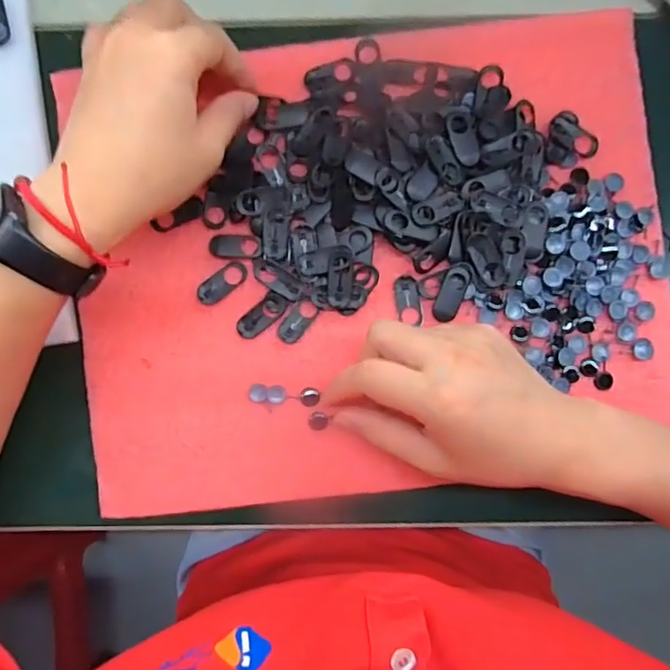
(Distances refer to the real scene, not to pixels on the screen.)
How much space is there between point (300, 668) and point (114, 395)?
0.578ft

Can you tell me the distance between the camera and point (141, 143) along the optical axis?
0.249 m

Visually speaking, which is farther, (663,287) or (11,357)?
(663,287)

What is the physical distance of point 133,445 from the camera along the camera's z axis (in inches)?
12.28

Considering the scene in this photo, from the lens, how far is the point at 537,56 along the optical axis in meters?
0.337

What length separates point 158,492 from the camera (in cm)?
31.0

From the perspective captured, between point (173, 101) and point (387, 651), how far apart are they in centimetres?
27.2

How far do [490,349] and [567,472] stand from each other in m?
0.070

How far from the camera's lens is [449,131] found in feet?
1.054

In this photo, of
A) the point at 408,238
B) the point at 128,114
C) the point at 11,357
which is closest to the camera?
the point at 128,114

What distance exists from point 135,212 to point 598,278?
253 millimetres

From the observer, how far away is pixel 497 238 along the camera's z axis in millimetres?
320

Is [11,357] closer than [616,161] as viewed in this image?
Yes

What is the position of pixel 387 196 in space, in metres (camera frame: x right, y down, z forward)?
(0.029, -0.077, 0.316)

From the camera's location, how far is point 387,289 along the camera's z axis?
325mm

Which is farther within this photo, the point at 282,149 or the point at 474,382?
the point at 282,149

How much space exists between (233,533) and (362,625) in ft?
0.781

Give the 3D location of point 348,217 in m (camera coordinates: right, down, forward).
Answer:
(0.007, -0.067, 0.322)

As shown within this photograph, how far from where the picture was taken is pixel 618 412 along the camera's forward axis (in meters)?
0.284

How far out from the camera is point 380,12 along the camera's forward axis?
1.151 feet

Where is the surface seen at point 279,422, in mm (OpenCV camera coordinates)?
(-32, 51, 318)

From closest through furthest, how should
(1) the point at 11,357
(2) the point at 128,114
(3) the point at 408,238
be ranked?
1. (2) the point at 128,114
2. (1) the point at 11,357
3. (3) the point at 408,238

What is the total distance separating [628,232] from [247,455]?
25.4 cm
